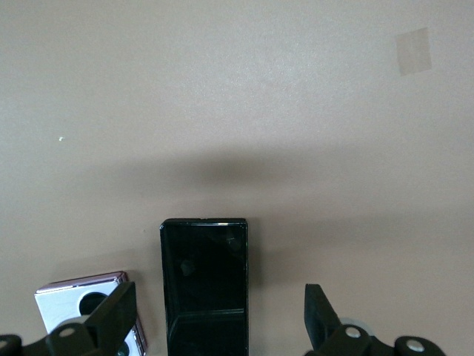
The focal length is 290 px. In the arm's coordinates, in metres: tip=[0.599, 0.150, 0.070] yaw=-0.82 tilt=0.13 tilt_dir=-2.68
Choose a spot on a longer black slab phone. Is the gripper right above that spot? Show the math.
Longer black slab phone: at (204, 259)
Where the gripper would land: (229, 241)
Gap right in the image ≈ -0.021 m
Gap up in the image ≈ -0.015 m
Image right, in the arm's axes = (cos(yaw), sin(yaw)) = (cos(-0.82), sin(-0.82)) = (0.682, -0.731)
Image up, in the arm's axes = (-sin(yaw), cos(yaw)) = (0.731, 0.682)
Move = gap right × image right + gap up × image up = -0.021 × (0.682, -0.731) + (-0.015) × (0.731, 0.682) = (-0.025, 0.005) m
Target = tip + move = (0.599, 0.150) + (-0.025, 0.005) = (0.574, 0.155) m
Length of the move = √((-0.025)² + 0.005²) = 0.025 m
Lined up (within 0.02 m)? 0.025 ≥ 0.02, so no
